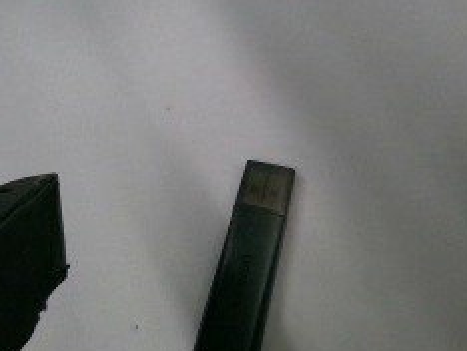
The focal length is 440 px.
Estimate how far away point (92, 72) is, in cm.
16.6
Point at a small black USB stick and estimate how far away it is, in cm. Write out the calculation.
Location: (244, 268)
Endpoints: (219, 260), (273, 273)
Size in the image = √((273 - 219)² + (273 - 260)²) = 56 px
Physical size ≈ 1.6 cm
Distance from the camera = focal length · physical size / size in the image = 440 · 1.6 / 56 = 12.6 cm
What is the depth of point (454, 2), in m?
0.159
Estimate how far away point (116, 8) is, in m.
0.176
